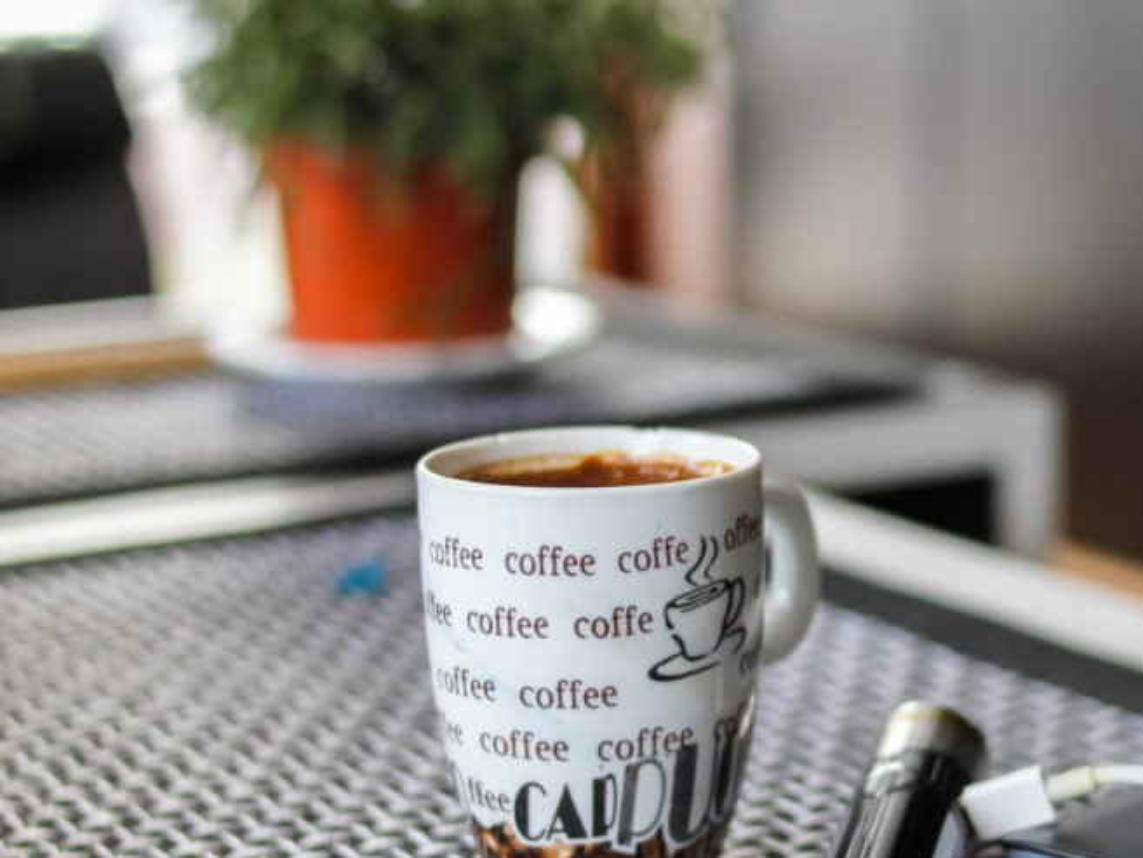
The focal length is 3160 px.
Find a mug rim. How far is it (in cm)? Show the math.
Pixel: (590, 442)
Edge pixels: (416, 463), (757, 453)
Apparent size = √((757 - 416)² + (463 - 453)²) = 341 px
True size ≈ 8.1 cm
Distance = focal length · true size / apparent size = 3160 · 8.1 / 341 = 75.1 cm
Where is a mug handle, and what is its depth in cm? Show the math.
Pixel: (787, 569)
Edge pixels: (783, 656), (790, 484)
Apparent size = √((790 - 783)² + (656 - 484)²) = 172 px
True size ≈ 4.1 cm
Distance = focal length · true size / apparent size = 3160 · 4.1 / 172 = 75.3 cm
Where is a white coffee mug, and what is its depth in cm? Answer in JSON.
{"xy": [606, 658], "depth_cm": 70.5}
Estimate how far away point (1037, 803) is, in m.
0.741
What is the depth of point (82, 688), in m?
0.899
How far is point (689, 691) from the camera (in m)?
0.716
